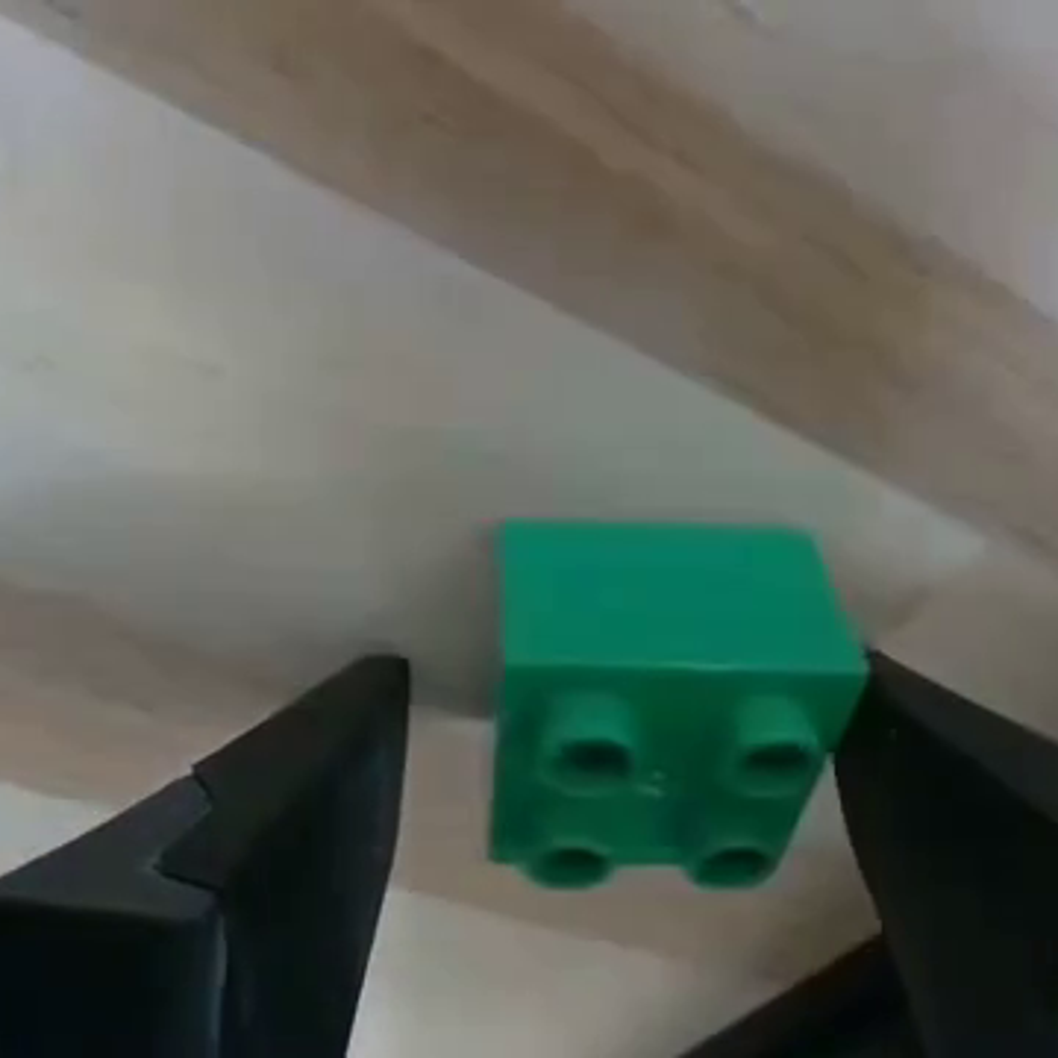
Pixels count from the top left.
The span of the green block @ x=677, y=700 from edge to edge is 0.032 m.
